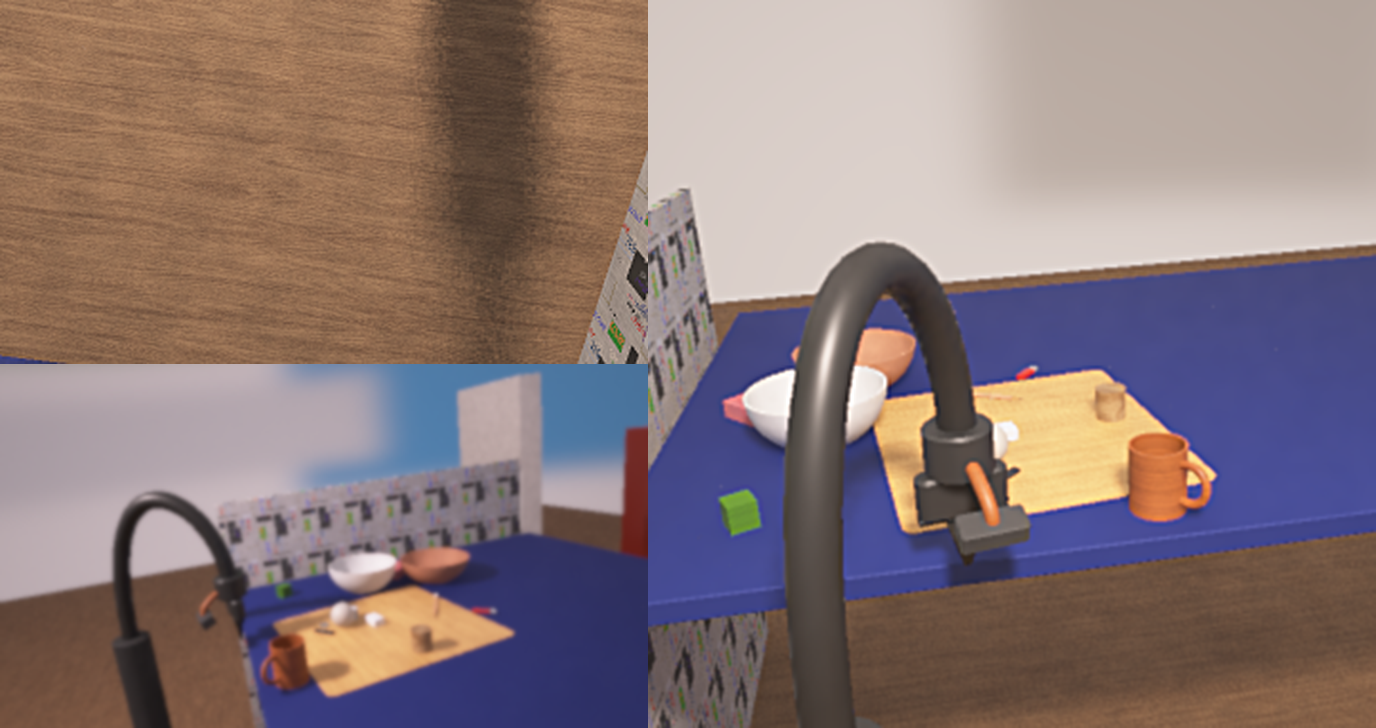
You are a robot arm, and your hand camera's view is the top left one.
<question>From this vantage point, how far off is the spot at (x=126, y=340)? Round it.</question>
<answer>107 centimeters.</answer>
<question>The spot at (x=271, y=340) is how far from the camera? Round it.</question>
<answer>108 centimeters.</answer>
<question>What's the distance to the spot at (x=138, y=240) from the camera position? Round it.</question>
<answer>101 centimeters.</answer>
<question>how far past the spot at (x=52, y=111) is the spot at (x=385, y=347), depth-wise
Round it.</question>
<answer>15 centimeters.</answer>
